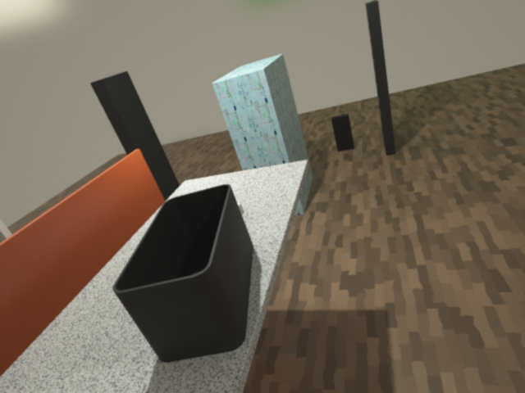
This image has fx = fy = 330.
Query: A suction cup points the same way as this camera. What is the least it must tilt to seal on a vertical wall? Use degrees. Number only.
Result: 26
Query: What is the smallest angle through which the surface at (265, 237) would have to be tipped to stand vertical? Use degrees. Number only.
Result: 90
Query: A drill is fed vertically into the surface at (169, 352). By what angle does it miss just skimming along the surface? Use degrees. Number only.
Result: 0
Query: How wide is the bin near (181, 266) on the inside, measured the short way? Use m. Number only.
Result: 0.189
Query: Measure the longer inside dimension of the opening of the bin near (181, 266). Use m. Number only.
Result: 0.364
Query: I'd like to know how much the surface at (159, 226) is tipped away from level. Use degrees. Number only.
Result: 90
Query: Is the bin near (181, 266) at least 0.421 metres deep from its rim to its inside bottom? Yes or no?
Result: No.
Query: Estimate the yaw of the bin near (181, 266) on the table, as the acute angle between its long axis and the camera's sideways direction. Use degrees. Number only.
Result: 88
